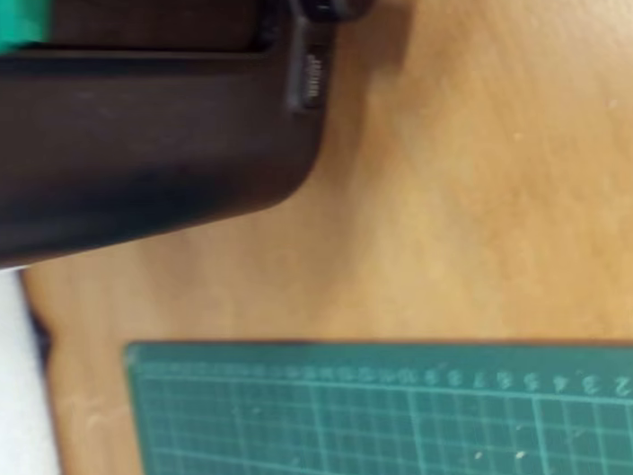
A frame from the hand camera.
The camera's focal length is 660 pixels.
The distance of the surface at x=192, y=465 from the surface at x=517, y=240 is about thirty-two centimetres.
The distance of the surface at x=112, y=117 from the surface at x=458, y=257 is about nineteen centimetres.
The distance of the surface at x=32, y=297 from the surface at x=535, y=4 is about fifty-one centimetres.
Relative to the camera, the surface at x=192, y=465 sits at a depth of fifty-one centimetres.
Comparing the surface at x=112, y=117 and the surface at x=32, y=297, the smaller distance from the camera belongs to the surface at x=112, y=117.
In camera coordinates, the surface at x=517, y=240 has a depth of thirty-two centimetres.
